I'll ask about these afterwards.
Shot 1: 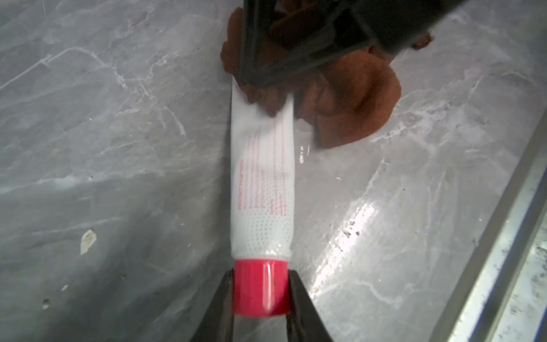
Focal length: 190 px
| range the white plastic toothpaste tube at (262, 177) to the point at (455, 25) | 23.8 cm. |
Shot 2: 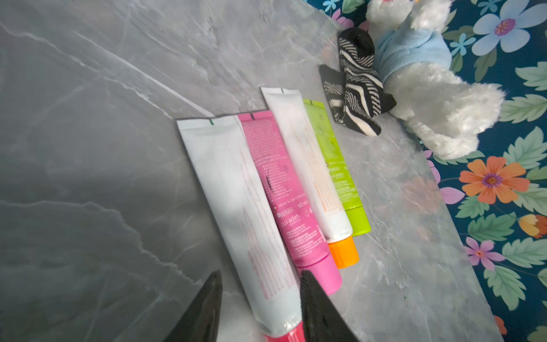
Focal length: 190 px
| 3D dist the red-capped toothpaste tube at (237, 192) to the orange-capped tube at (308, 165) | 7.3 cm. |
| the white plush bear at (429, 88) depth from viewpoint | 27.9 cm. |
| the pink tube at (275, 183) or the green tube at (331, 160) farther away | The green tube. |
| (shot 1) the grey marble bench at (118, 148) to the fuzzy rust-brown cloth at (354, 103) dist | 16.5 cm. |
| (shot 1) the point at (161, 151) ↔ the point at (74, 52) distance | 11.2 cm. |
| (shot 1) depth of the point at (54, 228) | 12.1 cm. |
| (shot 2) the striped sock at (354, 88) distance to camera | 27.4 cm. |
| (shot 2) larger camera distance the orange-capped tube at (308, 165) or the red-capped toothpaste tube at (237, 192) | The orange-capped tube. |
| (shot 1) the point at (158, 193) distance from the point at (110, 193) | 3.2 cm. |
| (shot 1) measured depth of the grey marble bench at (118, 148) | 13.6 cm. |
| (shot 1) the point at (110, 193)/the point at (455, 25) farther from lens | The point at (455, 25). |
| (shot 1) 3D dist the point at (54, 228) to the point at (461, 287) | 26.4 cm. |
